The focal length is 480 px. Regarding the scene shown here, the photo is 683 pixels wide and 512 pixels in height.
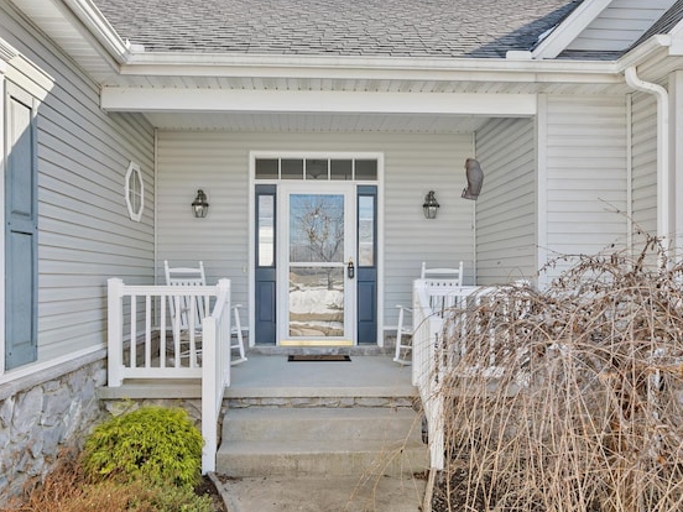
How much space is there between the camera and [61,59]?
318 cm

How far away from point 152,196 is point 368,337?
291 centimetres

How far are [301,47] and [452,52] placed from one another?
1286 mm

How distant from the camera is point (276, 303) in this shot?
544 centimetres

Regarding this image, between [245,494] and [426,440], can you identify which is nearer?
[245,494]

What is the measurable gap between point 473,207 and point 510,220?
929 millimetres

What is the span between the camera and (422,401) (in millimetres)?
3363

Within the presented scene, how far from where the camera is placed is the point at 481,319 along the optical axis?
2186 mm

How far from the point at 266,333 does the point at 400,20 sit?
3718mm

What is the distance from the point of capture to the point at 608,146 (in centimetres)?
420

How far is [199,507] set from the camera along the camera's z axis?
2.34 m

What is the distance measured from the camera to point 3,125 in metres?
2.53

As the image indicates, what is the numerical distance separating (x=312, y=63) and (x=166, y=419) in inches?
109

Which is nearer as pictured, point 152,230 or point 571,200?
point 571,200

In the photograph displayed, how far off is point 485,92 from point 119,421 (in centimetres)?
376

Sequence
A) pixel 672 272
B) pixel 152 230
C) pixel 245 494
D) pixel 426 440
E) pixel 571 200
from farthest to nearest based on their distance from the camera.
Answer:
pixel 152 230
pixel 571 200
pixel 426 440
pixel 245 494
pixel 672 272

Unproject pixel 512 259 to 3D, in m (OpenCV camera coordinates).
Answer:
(1.64, 0.03, 4.65)

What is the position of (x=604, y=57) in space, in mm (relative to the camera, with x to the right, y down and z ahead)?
(2226, -1682, 4219)

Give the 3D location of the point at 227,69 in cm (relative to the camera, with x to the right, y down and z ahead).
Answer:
(-89, -143, 370)

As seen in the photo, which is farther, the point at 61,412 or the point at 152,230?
the point at 152,230

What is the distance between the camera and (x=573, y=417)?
1.84 metres

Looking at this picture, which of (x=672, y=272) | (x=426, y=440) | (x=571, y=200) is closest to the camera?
(x=672, y=272)

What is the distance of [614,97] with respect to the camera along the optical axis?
424cm
